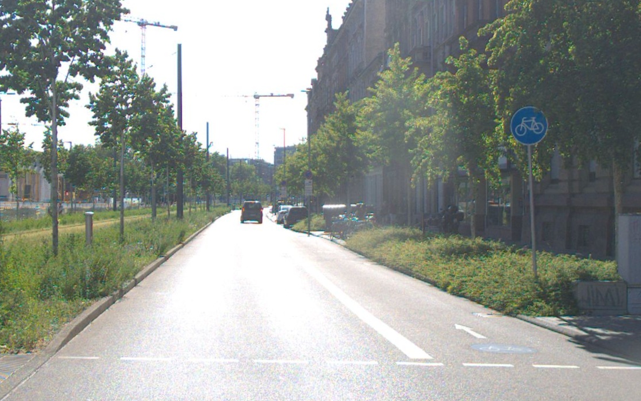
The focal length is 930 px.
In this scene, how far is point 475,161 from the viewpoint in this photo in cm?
2638

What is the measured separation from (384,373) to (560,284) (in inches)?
274

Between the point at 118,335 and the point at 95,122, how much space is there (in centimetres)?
1608

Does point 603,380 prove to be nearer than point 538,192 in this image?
Yes

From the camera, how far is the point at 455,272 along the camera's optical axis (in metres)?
19.3

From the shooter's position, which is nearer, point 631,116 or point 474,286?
point 631,116

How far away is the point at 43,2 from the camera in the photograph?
1606cm

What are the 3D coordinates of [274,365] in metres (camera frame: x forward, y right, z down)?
(9.09, -0.45, 1.53)

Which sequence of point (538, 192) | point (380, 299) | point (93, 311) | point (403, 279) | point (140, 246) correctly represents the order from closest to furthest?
point (93, 311) → point (380, 299) → point (403, 279) → point (140, 246) → point (538, 192)

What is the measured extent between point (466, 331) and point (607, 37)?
6404 millimetres

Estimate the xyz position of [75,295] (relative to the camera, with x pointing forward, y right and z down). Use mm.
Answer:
(13708, -3651, 1348)

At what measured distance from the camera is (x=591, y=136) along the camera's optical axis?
1517 centimetres

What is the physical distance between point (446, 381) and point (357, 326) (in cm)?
398

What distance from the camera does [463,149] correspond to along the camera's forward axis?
86.7 feet

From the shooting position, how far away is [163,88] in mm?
25847

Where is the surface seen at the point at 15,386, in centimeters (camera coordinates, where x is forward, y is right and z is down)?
(760, -253, 148)

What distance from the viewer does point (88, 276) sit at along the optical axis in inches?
567

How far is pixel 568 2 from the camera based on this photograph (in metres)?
15.9

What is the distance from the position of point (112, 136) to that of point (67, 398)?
1946 cm

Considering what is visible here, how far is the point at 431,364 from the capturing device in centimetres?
947

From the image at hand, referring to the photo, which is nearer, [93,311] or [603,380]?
[603,380]

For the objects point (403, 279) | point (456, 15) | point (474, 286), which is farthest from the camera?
point (456, 15)

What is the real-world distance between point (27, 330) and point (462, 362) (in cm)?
478
